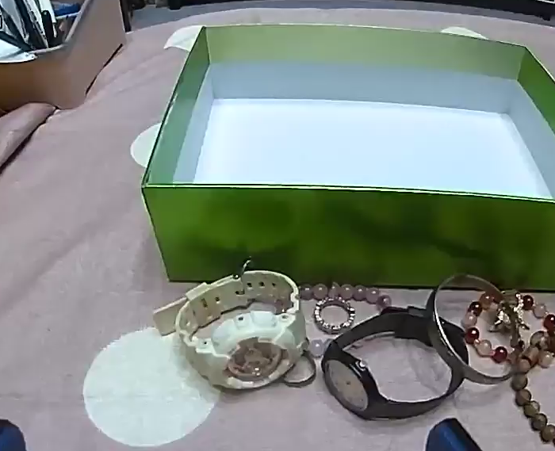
Judging by eye, the point at (x=36, y=391) is 22.7 cm from the camera.
distance from the point at (x=28, y=60) to the point at (x=419, y=422) is roughly 41.2 cm
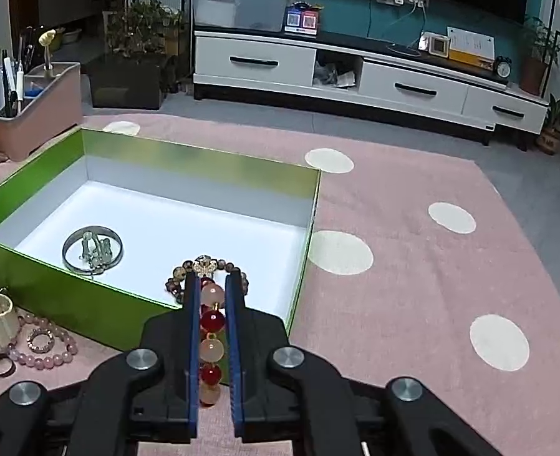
Judging by eye, the point at (x=260, y=253) is 37.4 cm from the camera.
distance from the point at (x=476, y=13) to the point at (x=207, y=262) is roughly 226.9 cm
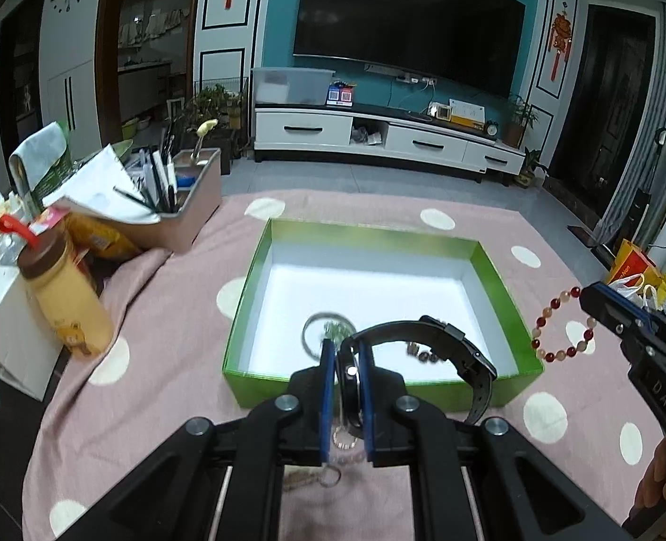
Judging by eye, the point at (x=312, y=173) is 171.2 cm from the camera.
distance from the point at (x=152, y=140) to the point at (x=508, y=444) is roughly 308.7 cm
